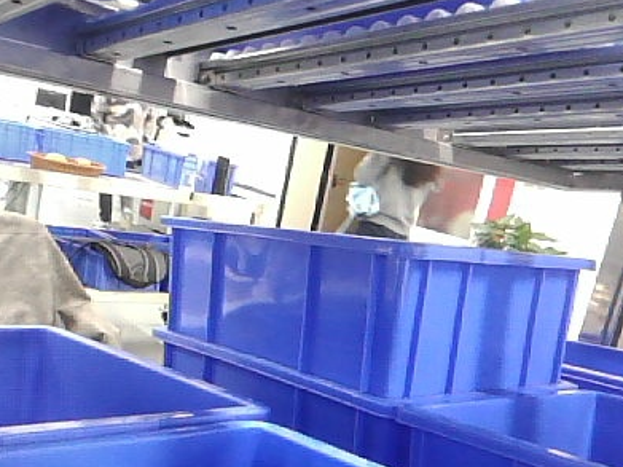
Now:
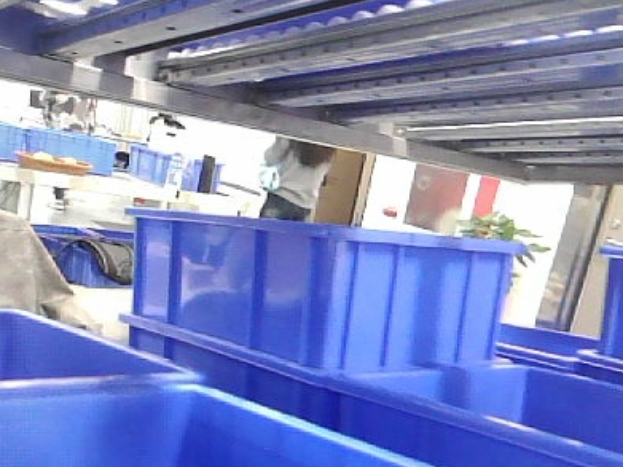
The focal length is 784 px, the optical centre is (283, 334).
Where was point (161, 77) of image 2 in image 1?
[203, 79]
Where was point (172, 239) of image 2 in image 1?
[214, 252]
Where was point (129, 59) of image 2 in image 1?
[170, 60]
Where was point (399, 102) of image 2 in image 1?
[456, 107]
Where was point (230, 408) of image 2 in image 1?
[304, 451]
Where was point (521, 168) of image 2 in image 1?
[567, 175]
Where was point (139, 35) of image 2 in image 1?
[193, 35]
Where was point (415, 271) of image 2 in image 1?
[482, 291]
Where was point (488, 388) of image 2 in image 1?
[557, 417]
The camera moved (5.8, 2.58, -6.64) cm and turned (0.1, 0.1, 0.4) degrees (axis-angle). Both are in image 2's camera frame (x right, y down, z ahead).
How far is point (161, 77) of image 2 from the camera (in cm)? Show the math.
Match in image 1: (203, 79)
Lens distortion: small
Without the rotation = (203, 79) rotated by (-0.1, -0.1, -0.4) degrees = (200, 81)
Shift in x = 200 - 161 = 39 px
Pixels from centre = 200 - 283 = -83 px
Depth = (focal length · move right - pixels from centre · move ahead) / shift = (784 · 5.8 - (-83) · (-6.64)) / 39 = (4547.2 - 551.12) / 39 = 3996.08 / 39 = 102.5 cm
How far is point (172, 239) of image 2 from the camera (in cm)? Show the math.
Match in image 1: (214, 252)
Lens distortion: small
Without the rotation = (214, 252) rotated by (-0.1, -0.1, -0.4) degrees = (212, 254)
Shift in x = 212 - 172 = 40 px
Pixels from centre = 212 - 283 = -71 px
Depth = (focal length · move right - pixels from centre · move ahead) / shift = (784 · 5.8 - (-71) · (-6.64)) / 40 = (4547.2 - 471.44) / 40 = 4075.76 / 40 = 101.9 cm
